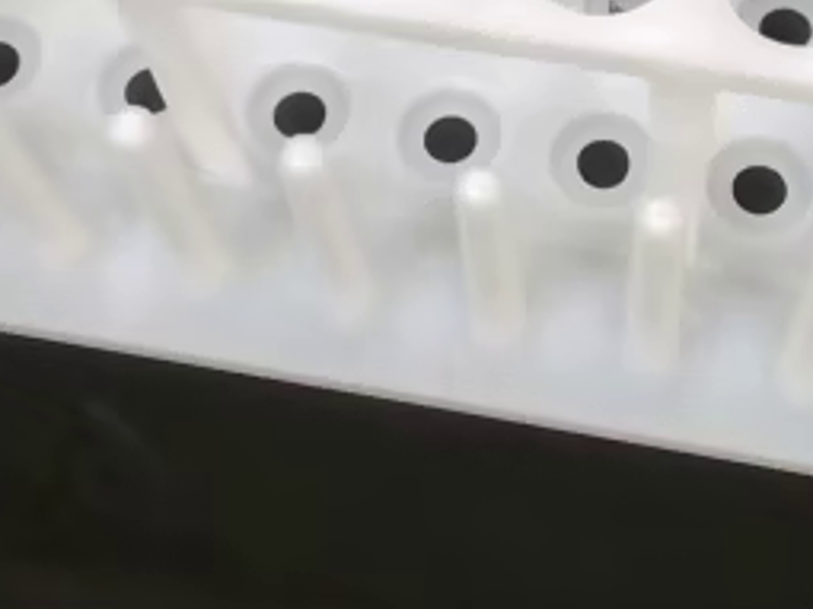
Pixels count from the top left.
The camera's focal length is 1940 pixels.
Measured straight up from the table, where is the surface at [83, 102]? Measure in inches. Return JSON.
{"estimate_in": 0.0}

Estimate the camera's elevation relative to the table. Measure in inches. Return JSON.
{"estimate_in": 13.0}

